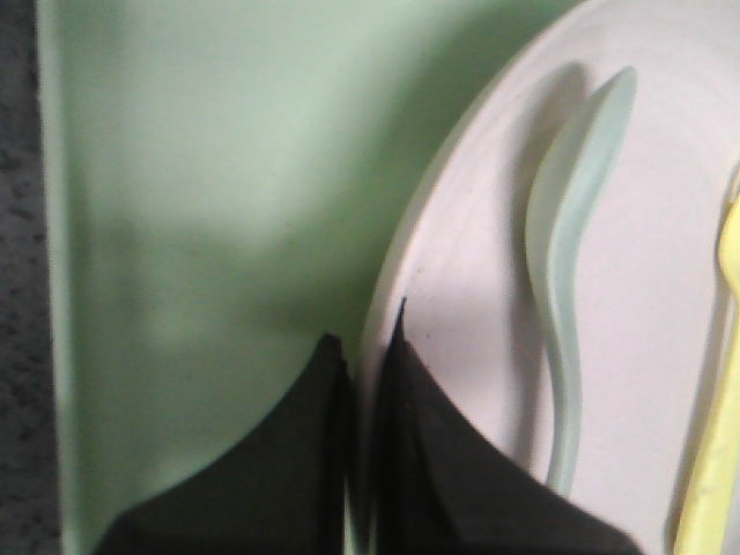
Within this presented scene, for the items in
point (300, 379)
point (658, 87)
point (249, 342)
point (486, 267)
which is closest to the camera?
point (300, 379)

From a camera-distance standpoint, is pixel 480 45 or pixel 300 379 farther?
pixel 480 45

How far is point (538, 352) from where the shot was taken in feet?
0.583

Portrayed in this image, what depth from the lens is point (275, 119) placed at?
0.140 m

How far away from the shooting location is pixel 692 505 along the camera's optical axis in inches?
8.91

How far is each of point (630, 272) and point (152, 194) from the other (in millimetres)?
155

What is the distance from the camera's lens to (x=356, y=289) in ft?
0.504

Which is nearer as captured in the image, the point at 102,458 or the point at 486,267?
the point at 102,458

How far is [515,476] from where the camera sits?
0.240 ft

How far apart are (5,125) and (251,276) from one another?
0.058 meters

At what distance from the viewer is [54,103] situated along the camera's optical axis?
4.42 inches

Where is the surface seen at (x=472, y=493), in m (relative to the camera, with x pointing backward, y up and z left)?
(-0.068, -0.029, -0.012)

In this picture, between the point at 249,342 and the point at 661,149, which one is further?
the point at 661,149

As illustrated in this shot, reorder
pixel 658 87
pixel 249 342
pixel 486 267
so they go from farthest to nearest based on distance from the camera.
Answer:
pixel 658 87 > pixel 486 267 > pixel 249 342

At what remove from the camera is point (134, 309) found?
0.121m

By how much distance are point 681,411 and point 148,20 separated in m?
0.225

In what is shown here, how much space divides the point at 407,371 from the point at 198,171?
0.218 ft

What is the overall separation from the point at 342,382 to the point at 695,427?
0.607 ft

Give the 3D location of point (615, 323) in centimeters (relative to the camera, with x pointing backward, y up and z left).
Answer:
(-19.5, -2.4, -8.4)

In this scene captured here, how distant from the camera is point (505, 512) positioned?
64 mm

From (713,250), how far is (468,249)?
0.396ft

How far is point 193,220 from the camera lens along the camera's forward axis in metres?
0.129

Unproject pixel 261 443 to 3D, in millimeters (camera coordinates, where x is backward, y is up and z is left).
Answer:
(-79, -26, 15)
